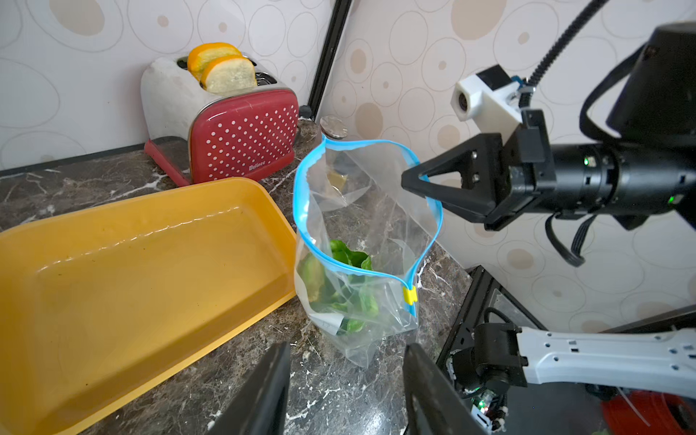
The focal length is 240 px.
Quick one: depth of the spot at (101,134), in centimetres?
48.3
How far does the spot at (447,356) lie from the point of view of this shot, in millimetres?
493
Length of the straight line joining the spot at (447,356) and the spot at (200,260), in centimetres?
50.2
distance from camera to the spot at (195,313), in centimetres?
37.5
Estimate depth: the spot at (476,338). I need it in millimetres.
424
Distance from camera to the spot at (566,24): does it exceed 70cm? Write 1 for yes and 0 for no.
0
